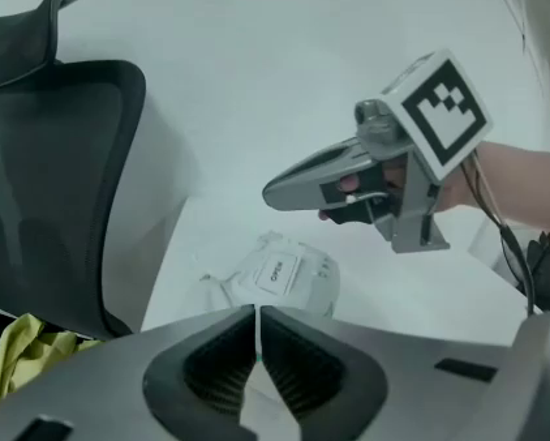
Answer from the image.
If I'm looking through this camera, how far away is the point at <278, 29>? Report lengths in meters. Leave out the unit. 0.31
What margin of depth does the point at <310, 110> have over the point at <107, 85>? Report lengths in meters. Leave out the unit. 0.21
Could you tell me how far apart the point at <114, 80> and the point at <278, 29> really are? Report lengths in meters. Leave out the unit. 0.34
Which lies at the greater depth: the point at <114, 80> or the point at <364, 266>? point at <364, 266>
